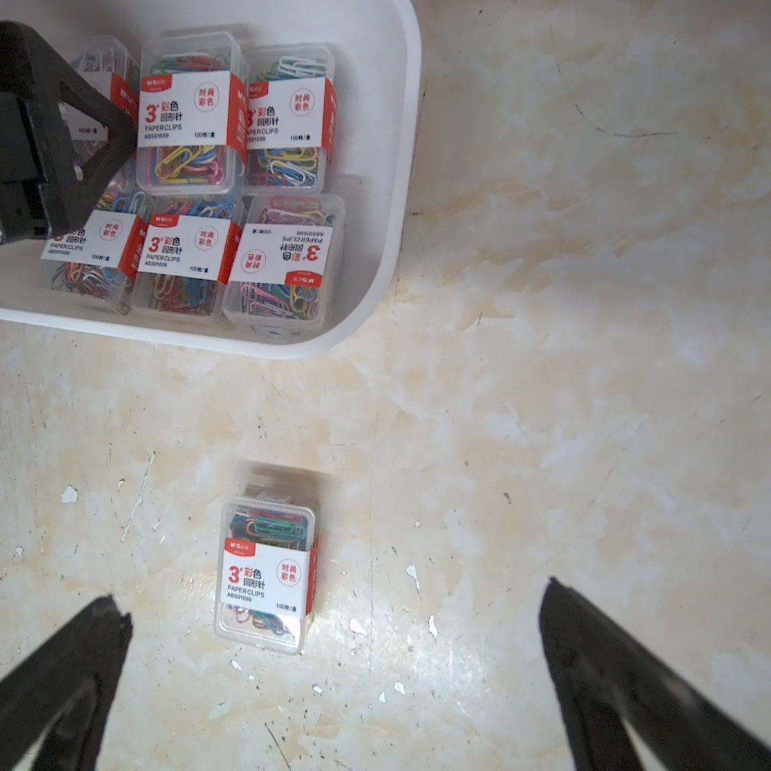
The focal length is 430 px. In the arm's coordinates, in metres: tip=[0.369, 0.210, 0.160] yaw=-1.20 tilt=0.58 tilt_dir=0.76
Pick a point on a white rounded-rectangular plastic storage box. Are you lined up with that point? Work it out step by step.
White rounded-rectangular plastic storage box: at (370, 29)
Going straight down, the gripper lands at: (401, 494)
Error right in the image ≈ -0.009 m
Error up in the image ≈ 0.211 m
Image right, in the arm's axes = (cos(yaw), sin(yaw)) = (cos(-1.20), sin(-1.20)) = (0.362, -0.932)
Image up, in the arm's axes = (-sin(yaw), cos(yaw)) = (0.932, 0.362)
Move = error right × image right + error up × image up = -0.009 × (0.362, -0.932) + 0.211 × (0.932, 0.362) = (0.193, 0.085) m
Goal = tip + move = (0.369, 0.210) + (0.193, 0.085) = (0.562, 0.295) m
Distance to move = √(0.193² + 0.085²) = 0.211 m
Lined up (within 0.02 m)? 0.211 ≥ 0.02, so no
